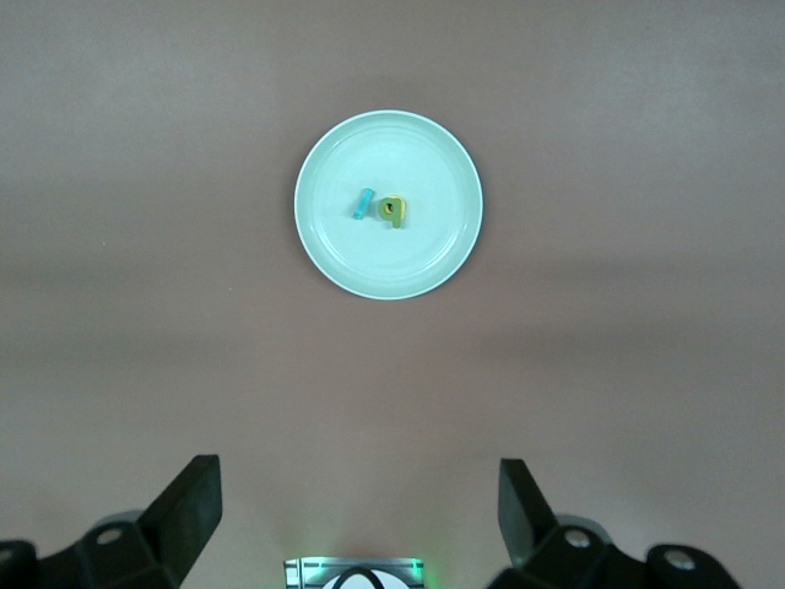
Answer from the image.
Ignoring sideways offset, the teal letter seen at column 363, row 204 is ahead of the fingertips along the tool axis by 363 millimeters.
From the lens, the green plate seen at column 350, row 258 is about 534 millimeters away.
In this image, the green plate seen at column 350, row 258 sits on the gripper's left.
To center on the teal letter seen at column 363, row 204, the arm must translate left.
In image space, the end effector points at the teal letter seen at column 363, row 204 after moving up.
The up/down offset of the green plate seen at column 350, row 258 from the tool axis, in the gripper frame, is 59 millimeters up.
